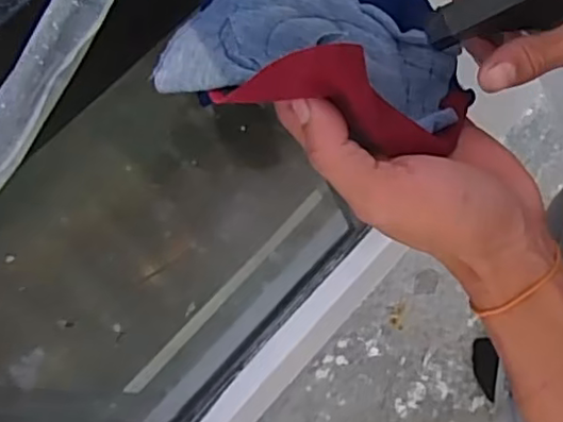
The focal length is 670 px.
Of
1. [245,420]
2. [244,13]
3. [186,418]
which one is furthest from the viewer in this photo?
[245,420]

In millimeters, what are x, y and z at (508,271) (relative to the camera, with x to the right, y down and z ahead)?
(95, 25, 277)

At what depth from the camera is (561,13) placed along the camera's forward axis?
0.285 metres

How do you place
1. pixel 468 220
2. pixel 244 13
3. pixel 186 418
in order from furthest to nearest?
1. pixel 186 418
2. pixel 244 13
3. pixel 468 220

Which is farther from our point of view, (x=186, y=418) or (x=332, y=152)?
(x=186, y=418)

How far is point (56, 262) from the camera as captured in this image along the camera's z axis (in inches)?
54.45

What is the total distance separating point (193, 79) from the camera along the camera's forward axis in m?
0.286

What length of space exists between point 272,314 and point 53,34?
85.3 cm

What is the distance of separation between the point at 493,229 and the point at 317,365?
995mm

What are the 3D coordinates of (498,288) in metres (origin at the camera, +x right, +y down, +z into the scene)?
(0.091, 0.032, 0.279)

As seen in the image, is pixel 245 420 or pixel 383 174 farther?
pixel 245 420

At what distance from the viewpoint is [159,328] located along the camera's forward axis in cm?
139.1

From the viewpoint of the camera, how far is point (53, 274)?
138.4cm

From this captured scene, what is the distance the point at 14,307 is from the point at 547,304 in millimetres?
1226

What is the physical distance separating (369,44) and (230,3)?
0.070 metres

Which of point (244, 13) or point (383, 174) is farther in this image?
point (244, 13)

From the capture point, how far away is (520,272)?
279 millimetres

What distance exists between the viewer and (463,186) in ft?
0.888

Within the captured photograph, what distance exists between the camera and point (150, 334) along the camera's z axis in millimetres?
1385

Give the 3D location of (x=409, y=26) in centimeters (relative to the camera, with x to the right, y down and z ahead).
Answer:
(6.6, -9.6, 33.6)

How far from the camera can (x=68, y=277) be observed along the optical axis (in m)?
1.389

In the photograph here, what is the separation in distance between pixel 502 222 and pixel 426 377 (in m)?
0.967
